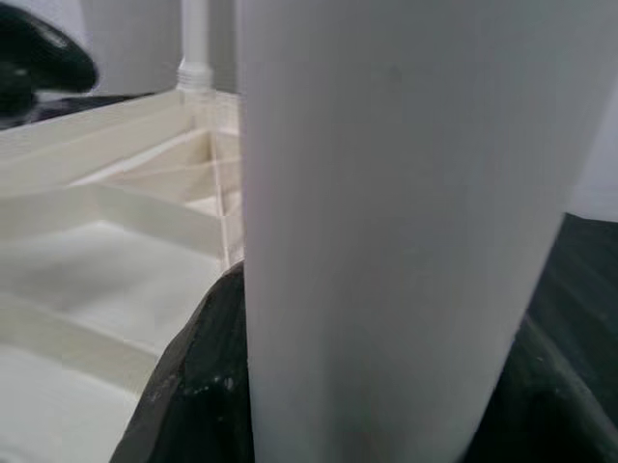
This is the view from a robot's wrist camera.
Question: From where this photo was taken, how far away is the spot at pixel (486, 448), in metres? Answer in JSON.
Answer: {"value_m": 0.058}

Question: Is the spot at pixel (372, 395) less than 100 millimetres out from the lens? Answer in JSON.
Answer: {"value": true}

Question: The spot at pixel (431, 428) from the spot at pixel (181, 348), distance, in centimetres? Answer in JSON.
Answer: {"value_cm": 3.9}

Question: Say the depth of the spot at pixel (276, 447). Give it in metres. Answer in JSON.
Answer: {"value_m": 0.061}

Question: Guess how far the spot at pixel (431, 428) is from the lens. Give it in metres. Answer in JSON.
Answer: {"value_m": 0.055}

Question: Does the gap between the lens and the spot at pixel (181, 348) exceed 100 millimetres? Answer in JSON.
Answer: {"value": false}

